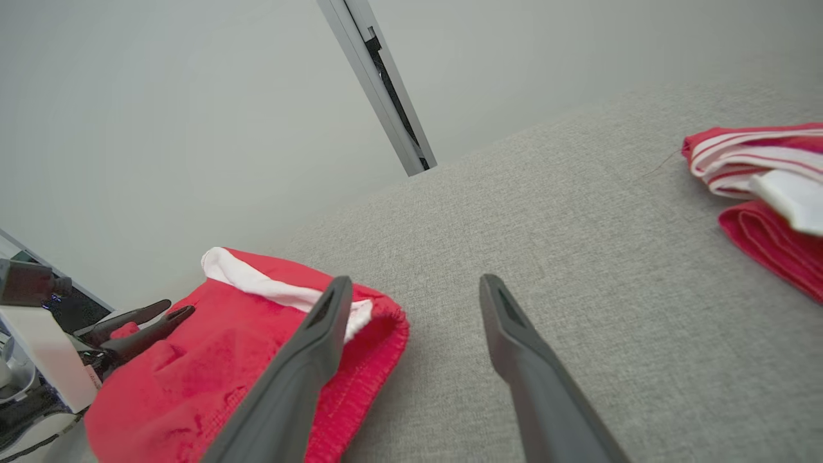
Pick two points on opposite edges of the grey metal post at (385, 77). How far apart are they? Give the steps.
Physical span ≈ 6.5 cm
Edge pixels: (363, 89), (398, 71)
Span in the image = √((398 − 363)² + (89 − 71)²) = 39 px
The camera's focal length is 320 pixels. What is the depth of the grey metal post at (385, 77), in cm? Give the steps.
Depth = focal length × physical span / span in the image = 320 × 6.5 / 39 = 53.3 cm
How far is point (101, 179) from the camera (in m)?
0.62
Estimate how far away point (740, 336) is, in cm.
10.7
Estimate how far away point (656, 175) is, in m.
0.18
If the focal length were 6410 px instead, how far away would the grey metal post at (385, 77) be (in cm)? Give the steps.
Depth = focal length × physical span / span in the image = 6410 × 6.5 / 39 = 1068.3 cm
